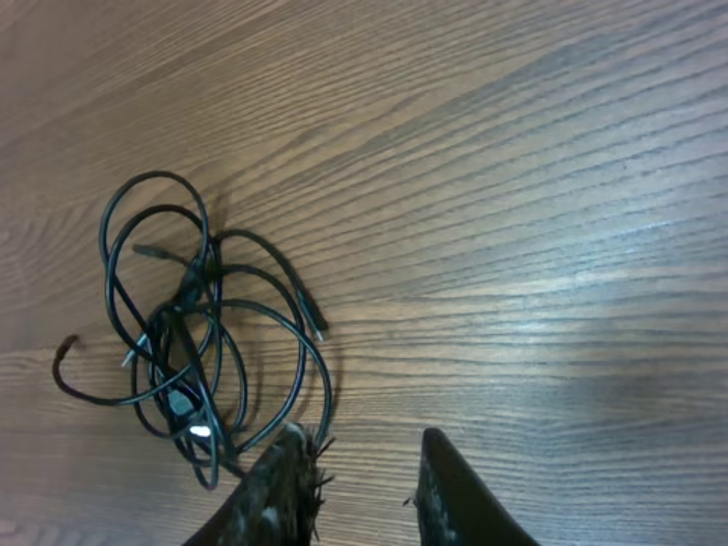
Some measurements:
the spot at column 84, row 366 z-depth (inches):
17.1
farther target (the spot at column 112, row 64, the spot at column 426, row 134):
spot at column 112, row 64
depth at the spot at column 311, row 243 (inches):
12.8
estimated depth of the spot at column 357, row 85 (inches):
12.3
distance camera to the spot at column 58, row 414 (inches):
17.7
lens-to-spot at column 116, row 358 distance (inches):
16.3
